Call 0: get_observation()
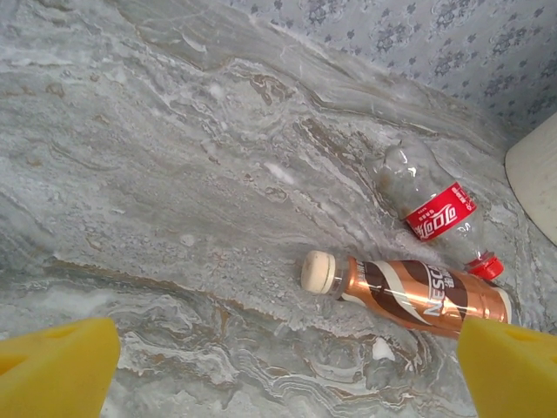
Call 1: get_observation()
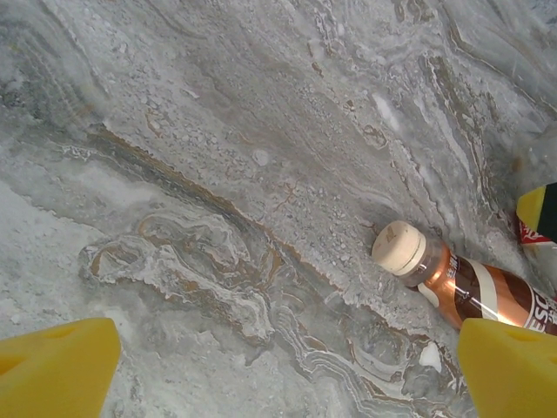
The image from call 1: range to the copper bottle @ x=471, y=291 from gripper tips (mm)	158
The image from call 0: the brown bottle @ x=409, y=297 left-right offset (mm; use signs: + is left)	-91
